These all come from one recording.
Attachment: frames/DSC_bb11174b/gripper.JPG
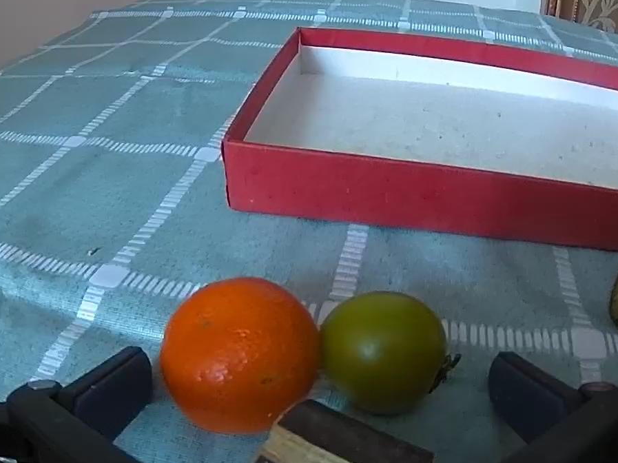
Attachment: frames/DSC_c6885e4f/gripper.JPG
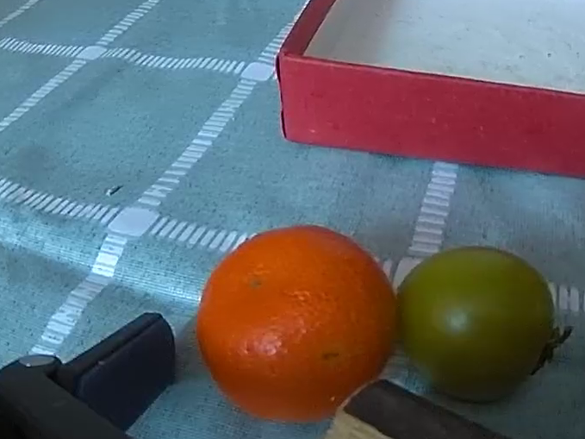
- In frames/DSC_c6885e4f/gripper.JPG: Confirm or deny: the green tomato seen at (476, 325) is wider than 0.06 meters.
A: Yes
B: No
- B
